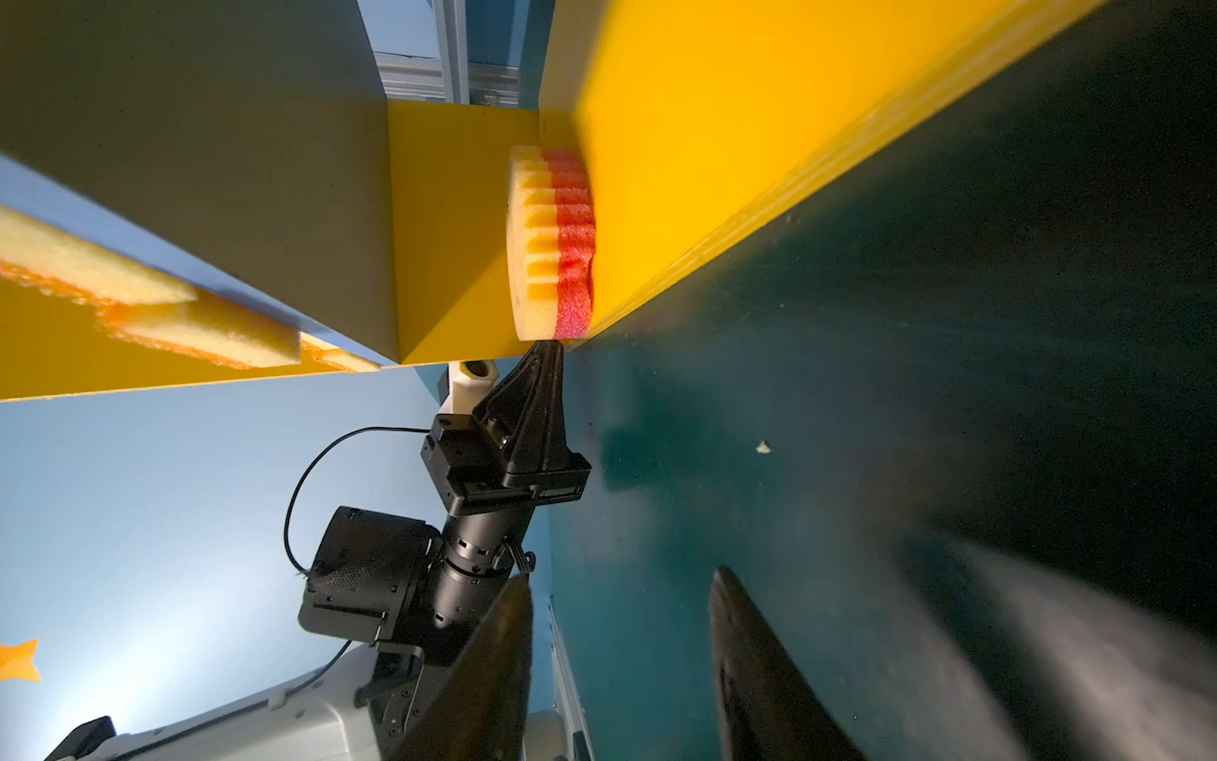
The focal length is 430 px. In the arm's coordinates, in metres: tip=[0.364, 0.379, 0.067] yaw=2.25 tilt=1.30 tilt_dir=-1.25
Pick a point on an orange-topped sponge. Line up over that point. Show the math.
Orange-topped sponge: at (551, 215)
Where the gripper would land: (807, 550)
Offset right in the picture ≈ -0.139 m
Offset up in the picture ≈ 0.099 m
Picture right, in the arm's axes = (cos(yaw), sin(yaw)) = (cos(2.25), sin(2.25)) = (-0.628, 0.778)
Picture up, in the arm's axes = (-sin(yaw), cos(yaw)) = (-0.778, -0.628)
Move = offset right × picture right + offset up × picture up = -0.139 × (-0.628, 0.778) + 0.099 × (-0.778, -0.628) = (0.010, -0.170) m
Goal = tip + move = (0.364, 0.379) + (0.010, -0.170) = (0.374, 0.209) m
Distance to move = √(0.010² + (-0.170)²) = 0.170 m
Lined up before the move (within 0.02 m)? 0.170 ≥ 0.02, so no
